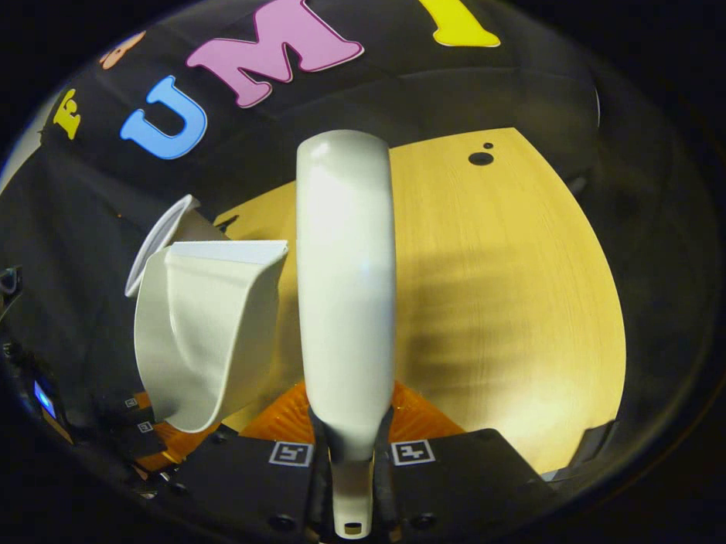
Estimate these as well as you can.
How far from the small broom seen at (345, 285) is the surface at (549, 229)? Give it in cm. Use a full sentence.
=> The real-world distance between the surface at (549, 229) and the small broom seen at (345, 285) is approximately 39.5 centimeters.
Can you tell me whether the small broom seen at (345, 285) or the desktop seen at (506, 285) is closer to the camera? Use a full sentence.
=> Looking at the small broom seen at (345, 285) and the desktop seen at (506, 285), what sits nearer the lens is the small broom.
Give me the depth of the surface at (311, 147). Give it in cm. Use a full sentence.
=> Along the camera's viewing axis, the surface at (311, 147) is 9.3 centimeters out.
How far away does the surface at (279, 341) sit from the point where this was shot? Give it in cm. Use a full sentence.
=> The depth of the surface at (279, 341) is 40.1 centimeters.
Find the depth of the surface at (389, 287). Give it in cm. Use a full sentence.
=> The distance from the camera to the surface at (389, 287) is 9.7 centimeters.
